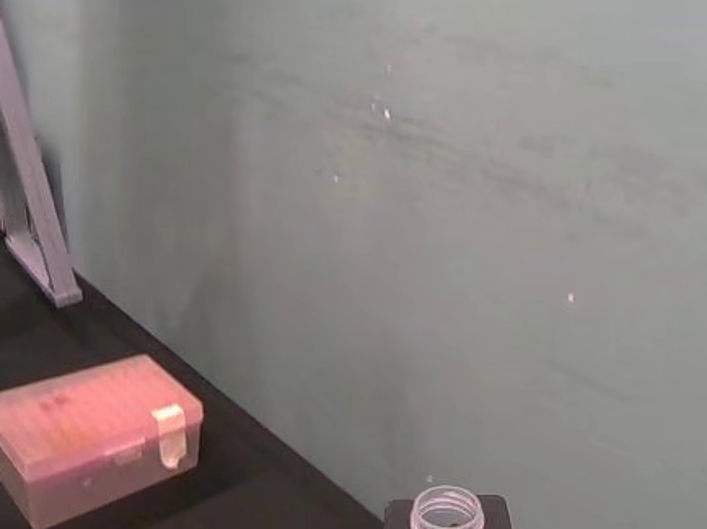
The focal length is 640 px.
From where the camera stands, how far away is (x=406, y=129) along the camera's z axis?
0.810 meters

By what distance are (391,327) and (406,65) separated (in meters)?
0.346

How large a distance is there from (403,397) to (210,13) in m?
0.668

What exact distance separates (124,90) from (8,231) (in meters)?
0.611

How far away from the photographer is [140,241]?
4.480ft

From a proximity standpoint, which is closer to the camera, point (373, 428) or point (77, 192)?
point (373, 428)

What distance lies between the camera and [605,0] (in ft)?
1.983

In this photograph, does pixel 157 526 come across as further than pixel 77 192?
No

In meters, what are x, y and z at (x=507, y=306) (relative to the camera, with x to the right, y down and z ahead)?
(0.183, 0.050, 0.747)

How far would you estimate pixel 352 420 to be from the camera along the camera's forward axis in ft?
3.239

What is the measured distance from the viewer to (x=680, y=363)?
608mm

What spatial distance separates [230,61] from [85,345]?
1.926 ft

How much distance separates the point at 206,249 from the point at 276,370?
0.259 m

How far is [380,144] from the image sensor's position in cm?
84.5

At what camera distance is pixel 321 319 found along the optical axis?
39.18 inches

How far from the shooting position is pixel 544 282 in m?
0.705

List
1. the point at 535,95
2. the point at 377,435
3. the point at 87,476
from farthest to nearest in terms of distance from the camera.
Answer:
the point at 377,435
the point at 535,95
the point at 87,476

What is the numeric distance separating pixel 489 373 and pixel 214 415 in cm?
38.0

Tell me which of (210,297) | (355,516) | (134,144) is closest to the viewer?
(355,516)

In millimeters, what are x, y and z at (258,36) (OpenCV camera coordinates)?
(-138, -336, 979)

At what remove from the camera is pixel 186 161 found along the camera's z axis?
1180mm

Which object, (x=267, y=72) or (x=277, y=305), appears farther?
(x=277, y=305)

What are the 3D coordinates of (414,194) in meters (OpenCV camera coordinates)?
(0.079, -0.089, 0.819)
